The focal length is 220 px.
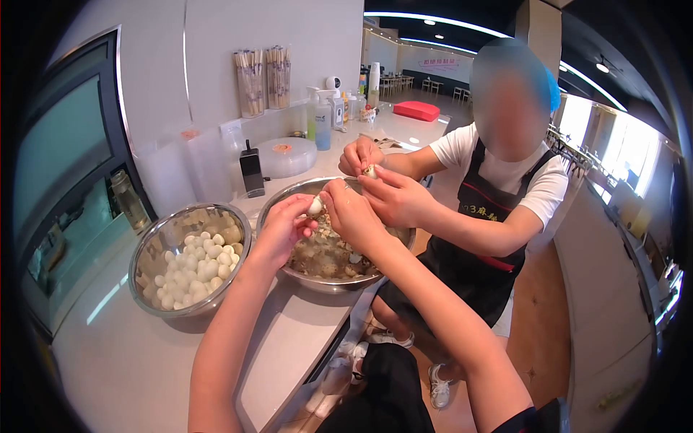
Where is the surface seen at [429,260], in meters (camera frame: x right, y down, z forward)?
(0.290, 0.169, 0.780)

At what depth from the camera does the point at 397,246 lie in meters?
0.29

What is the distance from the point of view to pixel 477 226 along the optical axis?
0.35m

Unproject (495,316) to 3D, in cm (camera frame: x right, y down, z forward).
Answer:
(48.6, 34.3, 57.5)

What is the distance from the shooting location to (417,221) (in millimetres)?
344

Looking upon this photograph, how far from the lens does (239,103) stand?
1.992 feet

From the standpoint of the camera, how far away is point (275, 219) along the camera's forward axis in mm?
274

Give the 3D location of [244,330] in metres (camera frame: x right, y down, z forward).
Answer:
(-0.138, 0.149, 0.234)

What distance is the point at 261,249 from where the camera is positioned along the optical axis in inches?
10.06

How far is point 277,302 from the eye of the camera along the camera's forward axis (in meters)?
0.42

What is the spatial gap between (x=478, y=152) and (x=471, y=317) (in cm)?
53.5

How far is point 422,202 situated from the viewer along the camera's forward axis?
32.2 cm

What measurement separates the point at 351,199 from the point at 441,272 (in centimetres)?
60.8

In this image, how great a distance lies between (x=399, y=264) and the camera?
0.902 ft

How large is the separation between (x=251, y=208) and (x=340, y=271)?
32.0 cm
